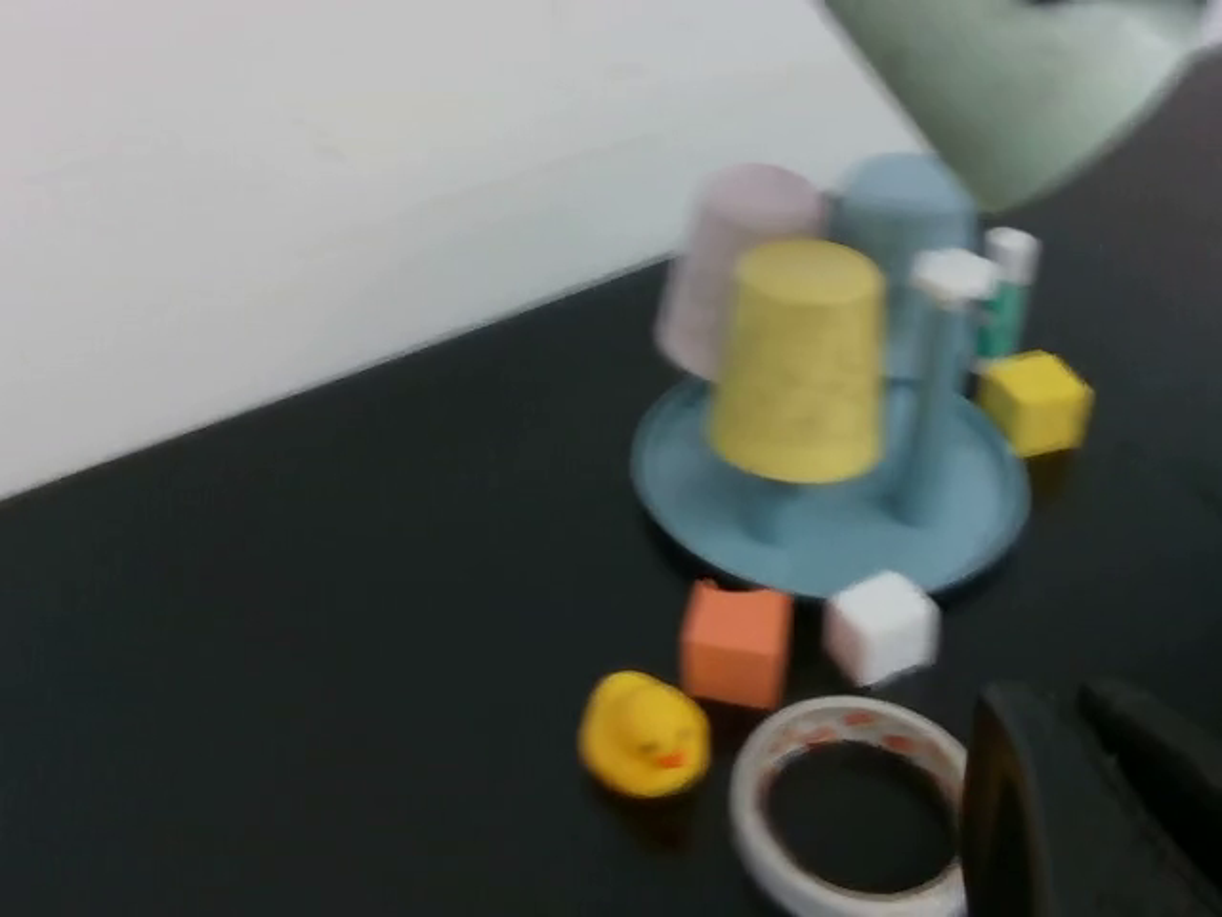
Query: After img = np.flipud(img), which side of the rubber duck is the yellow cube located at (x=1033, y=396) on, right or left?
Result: Right
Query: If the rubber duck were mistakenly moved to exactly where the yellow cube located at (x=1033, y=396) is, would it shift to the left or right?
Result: Right
